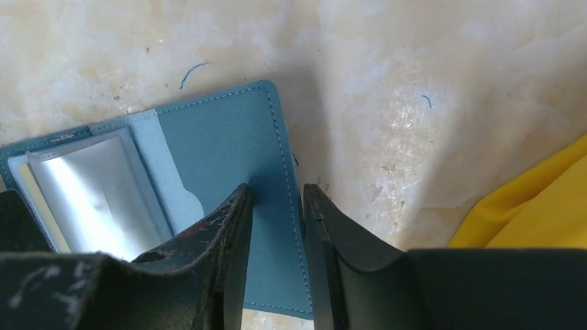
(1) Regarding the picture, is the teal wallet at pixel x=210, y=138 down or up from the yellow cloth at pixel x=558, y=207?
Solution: Up.
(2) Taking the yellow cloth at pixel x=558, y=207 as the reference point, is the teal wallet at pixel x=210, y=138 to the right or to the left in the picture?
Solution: Left.
